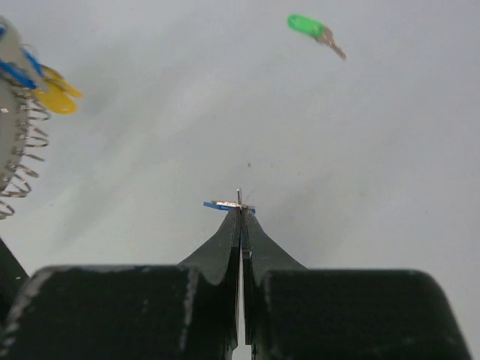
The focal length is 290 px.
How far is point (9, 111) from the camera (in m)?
0.199
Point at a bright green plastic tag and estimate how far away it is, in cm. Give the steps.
Position in the image: (298, 22)
Edges: (287, 19), (323, 31)
Span in the image = sqrt((323 - 287)**2 + (31 - 19)**2) = 38 px
Real span ~ 4.9 cm
Depth = focal length * real span / span in the image = 290 * 4.9 / 38 = 37.4 cm
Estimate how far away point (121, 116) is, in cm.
33.5
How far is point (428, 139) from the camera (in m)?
0.355
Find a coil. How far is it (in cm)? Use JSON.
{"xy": [39, 139], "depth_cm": 32.2}
